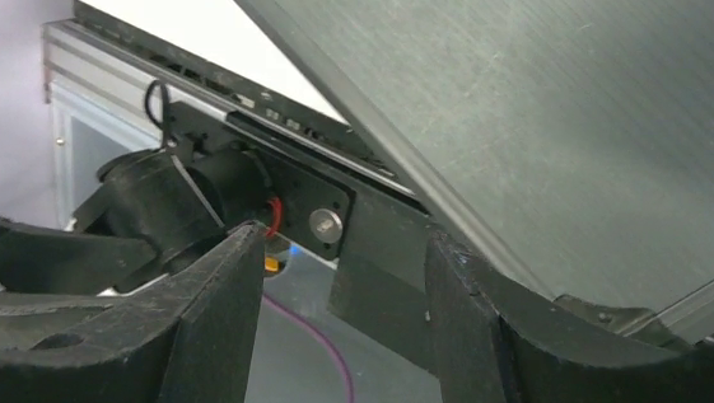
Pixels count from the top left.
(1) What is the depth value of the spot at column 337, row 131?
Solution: Roughly 43.3 centimeters
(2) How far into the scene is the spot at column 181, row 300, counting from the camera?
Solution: Roughly 9.2 centimeters
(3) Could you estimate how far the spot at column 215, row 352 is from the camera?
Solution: Roughly 9.7 centimeters
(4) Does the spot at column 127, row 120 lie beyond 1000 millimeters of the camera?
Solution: No
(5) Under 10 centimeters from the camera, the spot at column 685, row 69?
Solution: No
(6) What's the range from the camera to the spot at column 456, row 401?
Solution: Roughly 10.6 centimeters
